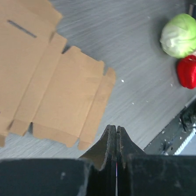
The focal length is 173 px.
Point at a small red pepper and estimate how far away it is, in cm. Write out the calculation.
Location: (191, 70)
Endpoints: (184, 87), (195, 56)
Span in the image = √((195 − 184)² + (87 − 56)²) = 33 px
Real span ≈ 9.3 cm
Distance from the camera = focal length × real span ÷ span in the image = 173 × 9.3 ÷ 33 = 48.8 cm
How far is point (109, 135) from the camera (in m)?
0.111
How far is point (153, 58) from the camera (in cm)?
44.0
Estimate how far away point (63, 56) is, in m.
0.295
